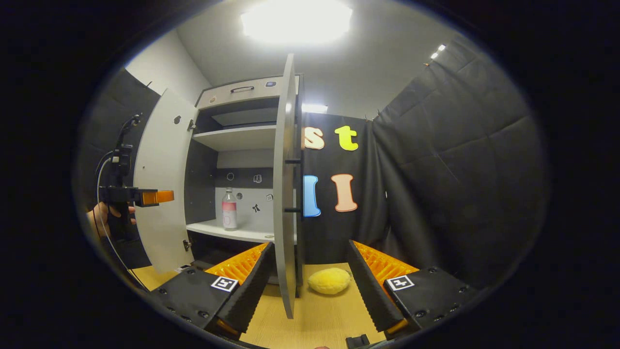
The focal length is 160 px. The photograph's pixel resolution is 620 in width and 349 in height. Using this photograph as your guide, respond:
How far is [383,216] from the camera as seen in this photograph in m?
1.008

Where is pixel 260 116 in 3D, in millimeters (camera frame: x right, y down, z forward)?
(-293, -419, 837)

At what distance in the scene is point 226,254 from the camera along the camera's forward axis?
0.655 metres

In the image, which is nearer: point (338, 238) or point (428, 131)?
point (428, 131)

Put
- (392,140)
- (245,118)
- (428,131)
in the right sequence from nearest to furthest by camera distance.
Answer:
(428,131), (245,118), (392,140)

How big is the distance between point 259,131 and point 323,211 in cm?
69.9

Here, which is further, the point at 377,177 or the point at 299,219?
the point at 377,177

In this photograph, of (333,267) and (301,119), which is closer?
(301,119)

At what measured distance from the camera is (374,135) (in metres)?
1.220

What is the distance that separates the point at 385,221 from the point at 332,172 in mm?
577

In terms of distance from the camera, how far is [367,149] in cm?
118.9

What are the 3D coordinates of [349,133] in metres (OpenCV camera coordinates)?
(0.340, -0.425, 1.231)

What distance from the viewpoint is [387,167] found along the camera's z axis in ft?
3.423

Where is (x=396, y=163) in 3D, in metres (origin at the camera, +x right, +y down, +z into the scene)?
(0.602, -0.114, 0.938)

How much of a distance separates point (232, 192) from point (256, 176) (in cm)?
19.3

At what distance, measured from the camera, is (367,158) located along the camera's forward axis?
45.73 inches

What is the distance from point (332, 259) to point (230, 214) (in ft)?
2.520

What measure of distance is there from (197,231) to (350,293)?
0.764 meters

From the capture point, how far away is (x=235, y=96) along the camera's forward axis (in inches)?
25.12

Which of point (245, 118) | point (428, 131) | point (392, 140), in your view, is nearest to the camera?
point (428, 131)

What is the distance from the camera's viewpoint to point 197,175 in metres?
0.705

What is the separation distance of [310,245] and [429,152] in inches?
38.77

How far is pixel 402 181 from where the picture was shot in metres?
0.898
